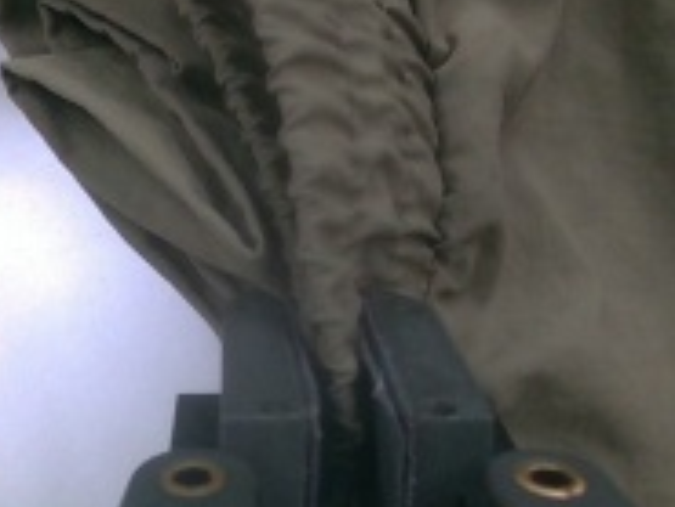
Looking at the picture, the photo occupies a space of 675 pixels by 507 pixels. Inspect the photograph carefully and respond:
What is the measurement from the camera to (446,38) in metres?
0.15

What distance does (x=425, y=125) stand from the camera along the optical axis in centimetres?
12.6

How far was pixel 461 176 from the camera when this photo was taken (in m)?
0.14

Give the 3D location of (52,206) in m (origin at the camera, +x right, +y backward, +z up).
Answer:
(-0.093, -0.251, 0.015)

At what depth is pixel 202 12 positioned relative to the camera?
0.371 feet

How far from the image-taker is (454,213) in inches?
5.29

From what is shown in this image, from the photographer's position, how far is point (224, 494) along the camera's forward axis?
0.07m

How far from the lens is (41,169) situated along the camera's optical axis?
0.26 metres

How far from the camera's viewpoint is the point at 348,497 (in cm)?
9.2

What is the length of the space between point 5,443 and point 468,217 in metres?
0.13

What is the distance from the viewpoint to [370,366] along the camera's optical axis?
0.295 feet

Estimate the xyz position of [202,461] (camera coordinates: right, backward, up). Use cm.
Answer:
(-1.3, -7.2, -1.9)

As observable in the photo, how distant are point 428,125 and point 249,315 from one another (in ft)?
0.15

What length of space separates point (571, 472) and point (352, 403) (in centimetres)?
2.9

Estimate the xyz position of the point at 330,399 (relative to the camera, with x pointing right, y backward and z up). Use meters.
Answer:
(-0.001, -0.095, -0.018)
